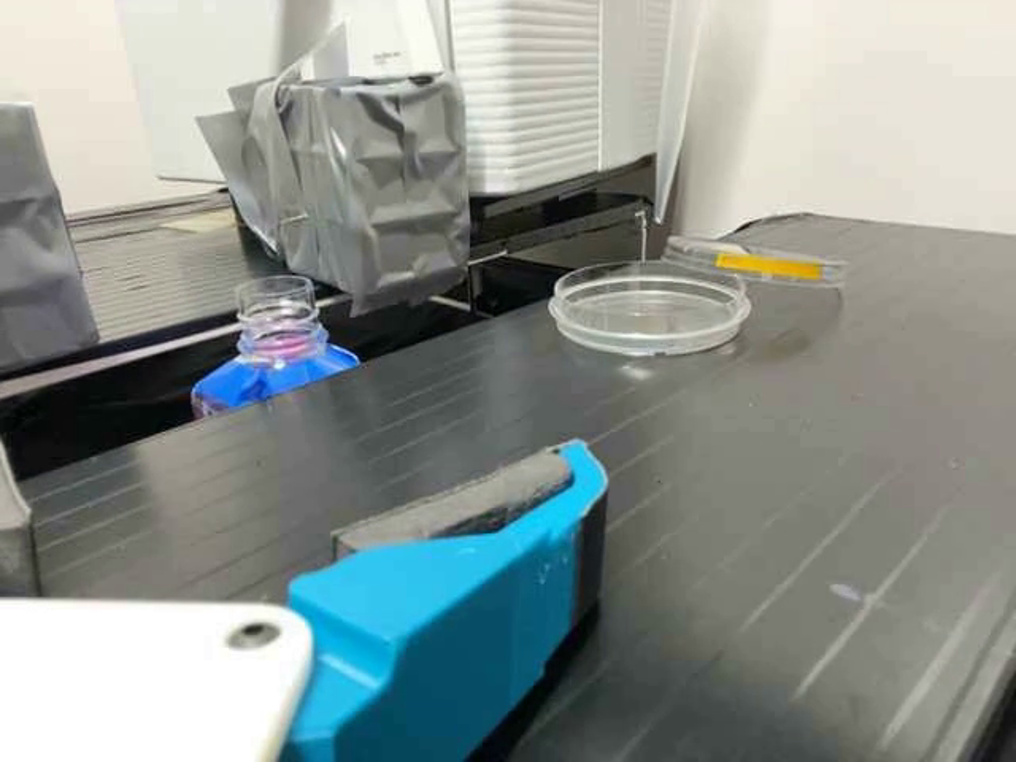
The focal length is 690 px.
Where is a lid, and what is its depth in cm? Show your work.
Position in the image: (626, 308)
Endpoints: (550, 308), (750, 308)
Size in the image = 750 - 550 = 200 px
Actual size ≈ 9.1 cm
Depth = focal length * actual size / size in the image = 690 * 9.1 / 200 = 31.4 cm
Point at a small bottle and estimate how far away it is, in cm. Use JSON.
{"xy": [288, 353], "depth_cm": 31.5}
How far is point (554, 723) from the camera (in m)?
0.128
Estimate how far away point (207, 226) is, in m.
0.667
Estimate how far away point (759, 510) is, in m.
0.187
